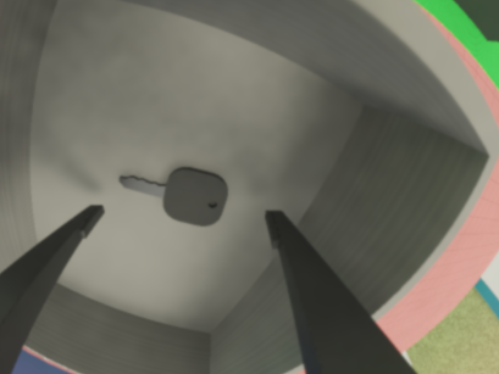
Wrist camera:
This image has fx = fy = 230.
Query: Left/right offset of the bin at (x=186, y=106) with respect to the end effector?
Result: 0.004 m right
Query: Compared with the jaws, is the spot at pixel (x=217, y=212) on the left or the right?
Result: right
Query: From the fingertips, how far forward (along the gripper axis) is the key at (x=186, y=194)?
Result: about 0.007 m
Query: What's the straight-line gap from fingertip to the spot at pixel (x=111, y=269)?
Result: about 0.076 m
